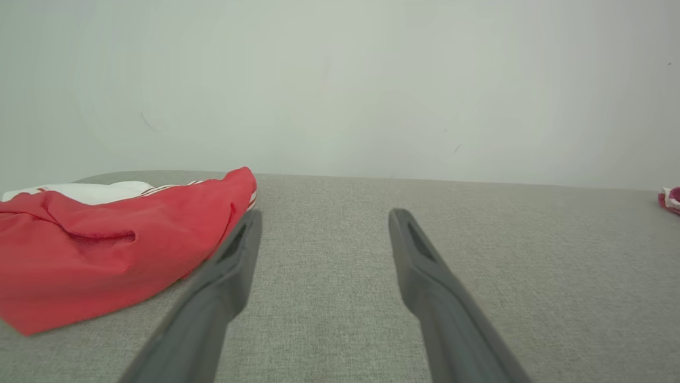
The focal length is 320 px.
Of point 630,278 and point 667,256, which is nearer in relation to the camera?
point 630,278

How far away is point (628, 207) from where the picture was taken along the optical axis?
1.416 feet

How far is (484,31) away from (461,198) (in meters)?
0.308

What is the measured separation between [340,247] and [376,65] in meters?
0.361

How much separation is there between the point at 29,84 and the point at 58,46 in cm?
8.5

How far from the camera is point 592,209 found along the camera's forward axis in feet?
1.333

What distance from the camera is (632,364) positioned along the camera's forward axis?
0.207 metres

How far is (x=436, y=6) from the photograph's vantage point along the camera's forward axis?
499 mm

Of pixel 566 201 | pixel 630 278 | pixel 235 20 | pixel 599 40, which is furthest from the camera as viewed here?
pixel 599 40

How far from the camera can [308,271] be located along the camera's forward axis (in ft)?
0.813

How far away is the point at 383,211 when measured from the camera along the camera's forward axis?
339 mm

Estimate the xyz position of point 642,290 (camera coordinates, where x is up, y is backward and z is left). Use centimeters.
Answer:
(-8.2, -27.0, -25.1)

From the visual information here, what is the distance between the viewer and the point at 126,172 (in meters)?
0.428

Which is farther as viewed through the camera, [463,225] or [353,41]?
[353,41]

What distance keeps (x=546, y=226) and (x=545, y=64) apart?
0.354 metres

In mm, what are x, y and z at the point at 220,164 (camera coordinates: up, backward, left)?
(49, -565, 217)

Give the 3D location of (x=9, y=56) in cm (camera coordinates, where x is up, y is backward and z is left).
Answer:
(21.6, -45.2, 52.9)

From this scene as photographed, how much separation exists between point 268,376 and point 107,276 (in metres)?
0.109

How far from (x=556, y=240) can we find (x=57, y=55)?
725mm

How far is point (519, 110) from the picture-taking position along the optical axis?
0.587m

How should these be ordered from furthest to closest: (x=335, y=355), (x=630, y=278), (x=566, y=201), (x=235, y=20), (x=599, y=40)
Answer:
(x=599, y=40) > (x=235, y=20) > (x=566, y=201) > (x=630, y=278) > (x=335, y=355)

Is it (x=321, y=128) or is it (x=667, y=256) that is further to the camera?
(x=321, y=128)

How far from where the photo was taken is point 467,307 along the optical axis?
0.070 metres
